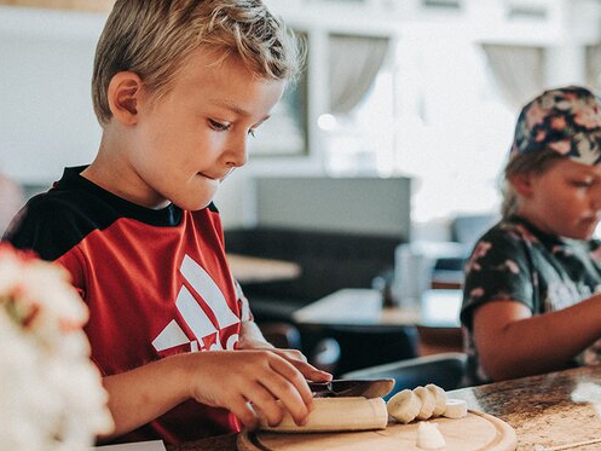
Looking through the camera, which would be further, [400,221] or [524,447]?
[400,221]

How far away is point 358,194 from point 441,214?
9.22 feet

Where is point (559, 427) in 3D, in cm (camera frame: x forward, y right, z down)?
(100, 32, 25)

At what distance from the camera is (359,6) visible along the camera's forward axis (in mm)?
7681

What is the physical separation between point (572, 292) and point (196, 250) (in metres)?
0.90

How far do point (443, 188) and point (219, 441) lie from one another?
785 centimetres

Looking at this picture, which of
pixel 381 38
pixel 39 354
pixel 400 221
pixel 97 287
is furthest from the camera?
pixel 381 38

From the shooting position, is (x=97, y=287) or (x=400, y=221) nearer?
(x=97, y=287)

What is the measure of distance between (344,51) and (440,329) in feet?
16.9

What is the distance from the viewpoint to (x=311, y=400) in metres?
0.93

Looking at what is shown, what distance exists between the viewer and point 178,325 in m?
1.16

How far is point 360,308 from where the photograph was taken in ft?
12.7

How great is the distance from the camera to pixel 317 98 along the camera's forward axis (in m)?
7.78

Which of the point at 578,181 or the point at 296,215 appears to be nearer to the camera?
the point at 578,181

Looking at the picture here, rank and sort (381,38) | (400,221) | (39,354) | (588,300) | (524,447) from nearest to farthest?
(39,354) < (524,447) < (588,300) < (400,221) < (381,38)

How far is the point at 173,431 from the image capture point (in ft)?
3.82

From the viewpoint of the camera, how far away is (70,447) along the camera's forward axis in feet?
1.67

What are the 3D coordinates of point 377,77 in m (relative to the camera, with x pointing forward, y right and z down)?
(8.31, 0.80, -1.52)

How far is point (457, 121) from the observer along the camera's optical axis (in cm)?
872

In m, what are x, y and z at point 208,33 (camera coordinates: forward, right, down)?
(1.07, -0.12, -0.25)

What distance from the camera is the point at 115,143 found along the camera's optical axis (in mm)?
1168

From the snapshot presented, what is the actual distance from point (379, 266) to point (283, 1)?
278 cm
